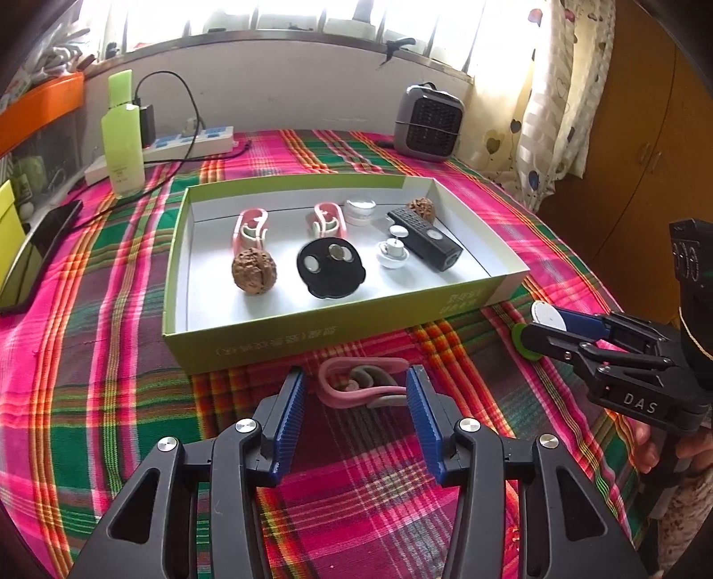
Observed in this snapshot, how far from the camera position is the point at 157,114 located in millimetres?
337

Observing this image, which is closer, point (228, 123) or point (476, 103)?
point (228, 123)

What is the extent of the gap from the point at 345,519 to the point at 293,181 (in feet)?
0.77

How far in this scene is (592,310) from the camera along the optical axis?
23.3 cm

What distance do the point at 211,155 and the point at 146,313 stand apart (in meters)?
0.29

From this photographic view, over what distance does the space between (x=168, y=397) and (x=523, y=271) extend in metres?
0.24

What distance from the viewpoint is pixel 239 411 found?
116mm

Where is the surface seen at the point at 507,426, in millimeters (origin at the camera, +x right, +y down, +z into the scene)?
(89, 73, 133)

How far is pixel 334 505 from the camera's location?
9.6 cm

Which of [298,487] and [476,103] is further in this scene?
[476,103]

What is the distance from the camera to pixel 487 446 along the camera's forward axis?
0.07 meters

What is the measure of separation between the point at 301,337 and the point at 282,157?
0.983ft

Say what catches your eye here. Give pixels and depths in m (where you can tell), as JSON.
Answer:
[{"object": "green bottle", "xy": [123, 143]}, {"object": "dark phone", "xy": [40, 250]}, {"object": "curtain", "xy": [557, 89]}, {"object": "pink clip", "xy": [359, 393], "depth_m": 0.120}, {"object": "green-sided box lid", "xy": [339, 332], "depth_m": 0.139}]

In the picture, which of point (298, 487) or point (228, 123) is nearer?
point (298, 487)

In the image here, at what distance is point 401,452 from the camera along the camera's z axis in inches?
4.64

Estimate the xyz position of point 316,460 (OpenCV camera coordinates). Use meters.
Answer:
(-0.018, 0.071, 0.109)

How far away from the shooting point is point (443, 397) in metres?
0.09

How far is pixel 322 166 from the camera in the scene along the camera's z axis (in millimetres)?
316
